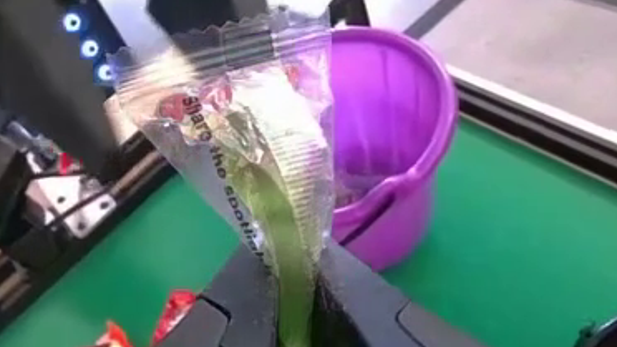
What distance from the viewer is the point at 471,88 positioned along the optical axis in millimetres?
494

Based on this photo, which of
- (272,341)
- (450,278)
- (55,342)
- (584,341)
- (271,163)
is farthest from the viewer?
(55,342)

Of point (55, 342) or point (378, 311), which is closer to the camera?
point (378, 311)

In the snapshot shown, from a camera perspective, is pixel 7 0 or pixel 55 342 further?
pixel 55 342

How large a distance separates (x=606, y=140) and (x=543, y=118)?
48mm

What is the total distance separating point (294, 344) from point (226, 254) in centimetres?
39.2

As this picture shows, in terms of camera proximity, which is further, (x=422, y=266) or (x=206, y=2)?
(x=422, y=266)

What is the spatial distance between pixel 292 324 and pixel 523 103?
0.430 m

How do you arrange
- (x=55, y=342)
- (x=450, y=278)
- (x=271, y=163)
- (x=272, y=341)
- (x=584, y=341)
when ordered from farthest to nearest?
(x=55, y=342) > (x=450, y=278) > (x=584, y=341) > (x=271, y=163) > (x=272, y=341)

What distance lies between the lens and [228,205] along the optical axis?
0.295 feet

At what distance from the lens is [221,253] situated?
0.479m

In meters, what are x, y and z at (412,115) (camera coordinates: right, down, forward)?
(0.076, -0.043, 0.413)

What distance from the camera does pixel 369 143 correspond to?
0.469 meters

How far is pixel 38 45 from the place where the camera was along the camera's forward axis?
0.095m

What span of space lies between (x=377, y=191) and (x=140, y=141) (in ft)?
1.138

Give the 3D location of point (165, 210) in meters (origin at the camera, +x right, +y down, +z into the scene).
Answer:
(-0.144, 0.036, 0.527)

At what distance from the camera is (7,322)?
0.492 metres

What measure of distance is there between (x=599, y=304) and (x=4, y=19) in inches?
15.35

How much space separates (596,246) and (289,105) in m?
0.372

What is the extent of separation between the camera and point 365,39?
15.50 inches

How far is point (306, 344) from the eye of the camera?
0.305ft

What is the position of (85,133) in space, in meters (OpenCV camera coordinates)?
(-0.041, -0.007, 0.096)

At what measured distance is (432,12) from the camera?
1.859 meters
